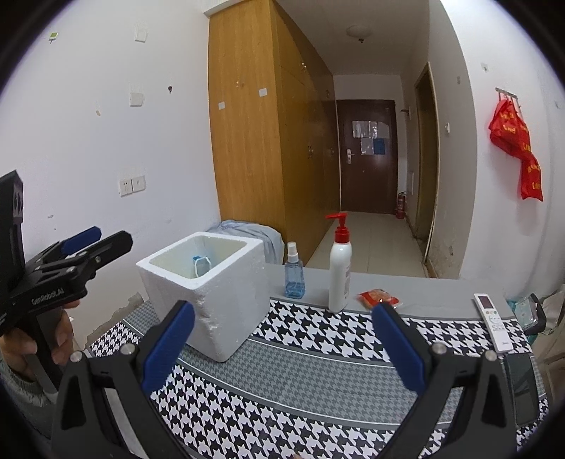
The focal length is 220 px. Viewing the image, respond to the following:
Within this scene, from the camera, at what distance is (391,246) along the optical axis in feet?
7.729

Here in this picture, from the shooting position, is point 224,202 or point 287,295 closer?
point 287,295

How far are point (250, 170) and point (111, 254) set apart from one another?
1.482 m

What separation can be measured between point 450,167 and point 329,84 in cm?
244.6

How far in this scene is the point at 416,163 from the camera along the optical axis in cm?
239.8

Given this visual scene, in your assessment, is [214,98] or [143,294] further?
[214,98]

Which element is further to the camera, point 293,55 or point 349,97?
point 349,97

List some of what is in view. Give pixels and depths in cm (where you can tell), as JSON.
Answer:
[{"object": "red packet", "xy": [379, 297]}, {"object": "small blue spray bottle", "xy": [294, 272], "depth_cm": 46.1}, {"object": "remote control", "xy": [493, 321]}, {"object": "white pump bottle", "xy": [340, 272], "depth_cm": 38.4}]

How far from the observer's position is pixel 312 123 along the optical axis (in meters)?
1.994

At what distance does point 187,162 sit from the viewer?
135.2cm

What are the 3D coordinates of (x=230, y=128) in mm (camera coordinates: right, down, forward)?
(-392, -840, 1437)

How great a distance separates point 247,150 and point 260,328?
4.443 feet

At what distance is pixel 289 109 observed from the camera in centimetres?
143.4

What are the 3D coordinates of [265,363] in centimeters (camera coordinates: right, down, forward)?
(-2.9, 20.3, 31.7)

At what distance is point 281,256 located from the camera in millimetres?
1560

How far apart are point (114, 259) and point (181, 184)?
1.393 m

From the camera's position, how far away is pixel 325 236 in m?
2.764

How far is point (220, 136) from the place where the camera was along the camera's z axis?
4.895ft
